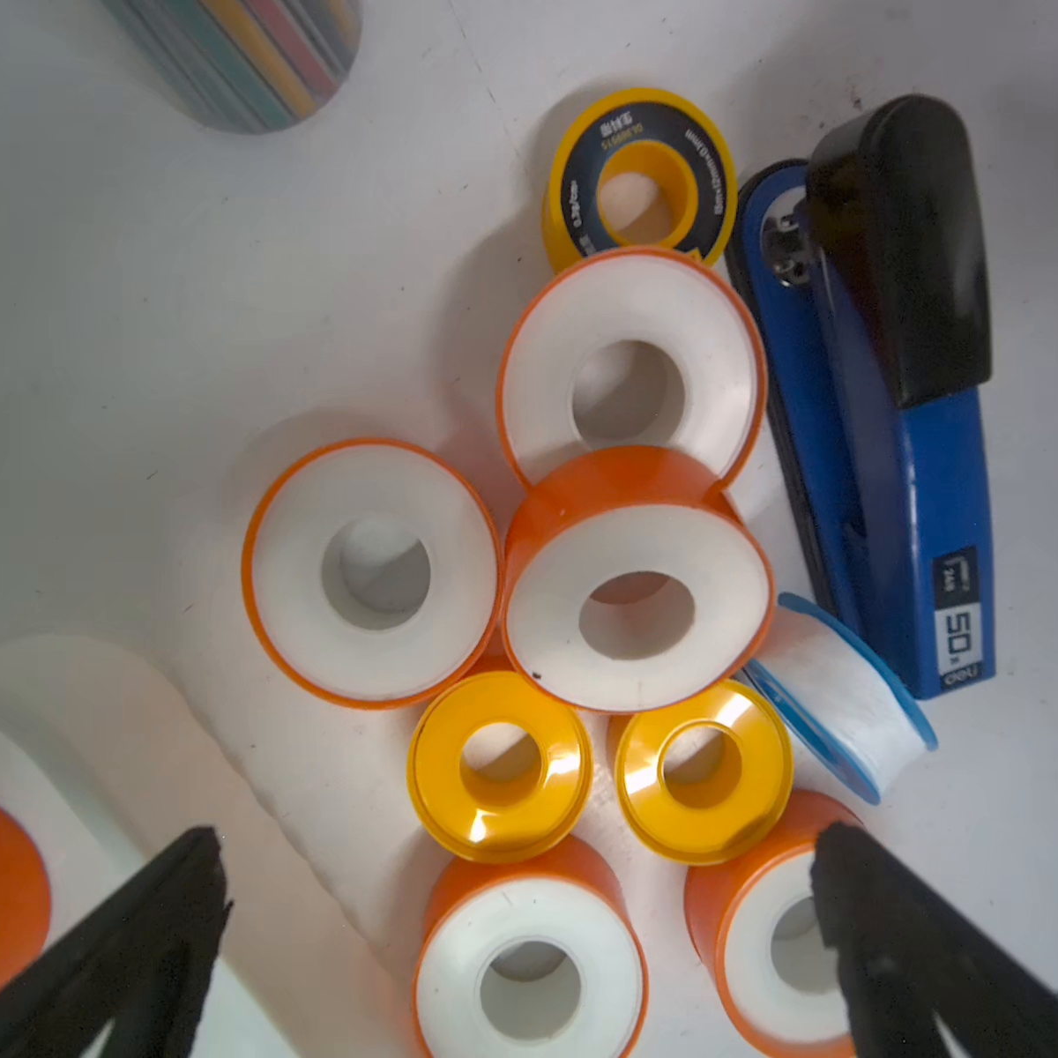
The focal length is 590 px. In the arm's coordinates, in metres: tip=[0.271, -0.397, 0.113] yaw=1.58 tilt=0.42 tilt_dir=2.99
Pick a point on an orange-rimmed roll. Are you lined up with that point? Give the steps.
Orange-rimmed roll: pixel (531, 967)
Where the gripper would land: (516, 685)
Offset right in the picture: about 0.006 m
Offset up in the picture: about -0.098 m
Picture right, in the arm's axes = (cos(yaw), sin(yaw)) = (cos(1.58), sin(1.58)) = (-0.009, 1.000)
Picture up, in the arm's axes = (-sin(yaw), cos(yaw)) = (-1.000, -0.009)
Move = offset right * picture right + offset up * picture up = 0.006 * (-0.009, 1.000) + (-0.098) * (-1.000, -0.009) = (0.098, 0.007) m
Target = tip + move = (0.271, -0.397) + (0.098, 0.007) = (0.369, -0.390) m
Distance to move = sqrt(0.098^2 + 0.007^2) = 0.098 m
Lined up (within 0.02 m)? 0.098 >= 0.02, so no
